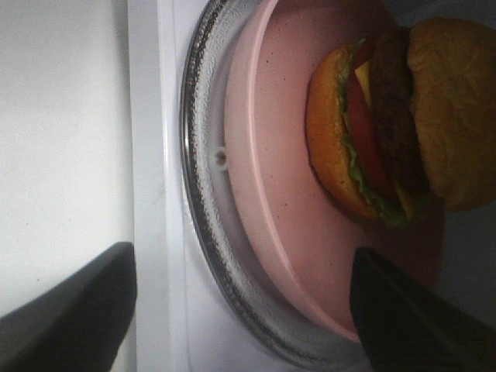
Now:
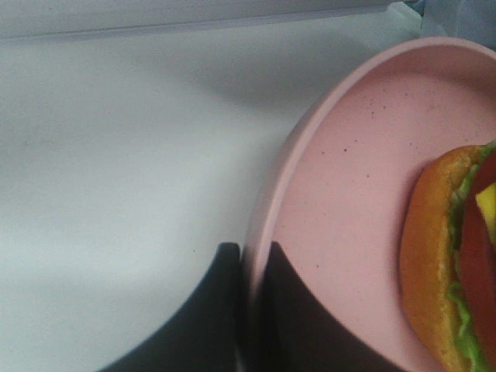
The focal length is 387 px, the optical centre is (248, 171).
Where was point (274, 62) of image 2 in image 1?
out of view
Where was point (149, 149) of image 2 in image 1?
out of view
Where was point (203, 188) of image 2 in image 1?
out of view
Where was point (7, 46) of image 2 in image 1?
out of view
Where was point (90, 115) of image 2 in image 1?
out of view
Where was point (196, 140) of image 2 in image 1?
out of view
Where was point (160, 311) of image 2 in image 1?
out of view
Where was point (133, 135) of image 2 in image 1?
out of view
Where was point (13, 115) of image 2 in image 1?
out of view
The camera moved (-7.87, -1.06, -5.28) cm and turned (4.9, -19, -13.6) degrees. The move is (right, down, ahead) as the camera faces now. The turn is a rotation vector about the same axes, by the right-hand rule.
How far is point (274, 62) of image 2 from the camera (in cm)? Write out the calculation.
Same point in image 1: out of view, so can't triangulate
Depth ≈ 23.6 cm
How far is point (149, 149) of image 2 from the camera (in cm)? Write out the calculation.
Same point in image 1: out of view, so can't triangulate
Depth ≈ 19.4 cm
